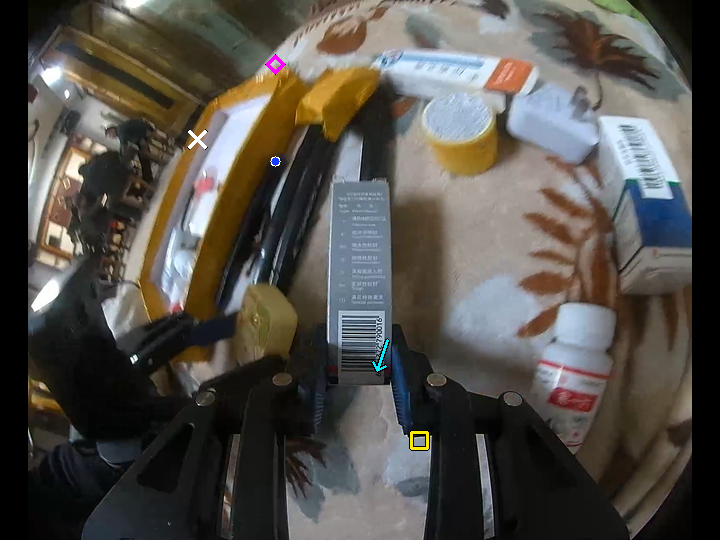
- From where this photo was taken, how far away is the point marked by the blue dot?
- 202mm
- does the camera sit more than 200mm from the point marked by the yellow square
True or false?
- False
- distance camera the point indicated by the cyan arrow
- 103mm
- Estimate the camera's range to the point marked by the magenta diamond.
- 310mm
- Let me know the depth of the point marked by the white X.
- 308mm
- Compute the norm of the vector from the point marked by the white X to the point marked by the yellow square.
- 458mm
